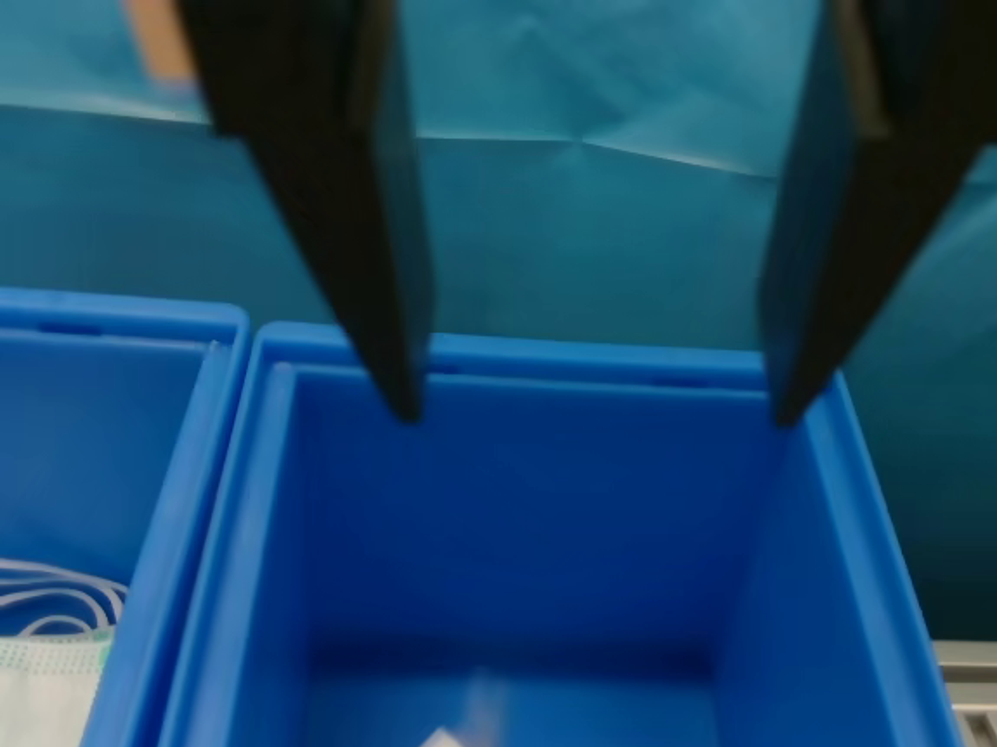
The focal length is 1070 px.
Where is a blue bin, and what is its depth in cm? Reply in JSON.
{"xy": [671, 571], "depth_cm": 32.6}
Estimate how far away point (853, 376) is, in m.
0.484
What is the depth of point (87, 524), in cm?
31.5
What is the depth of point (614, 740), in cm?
33.7
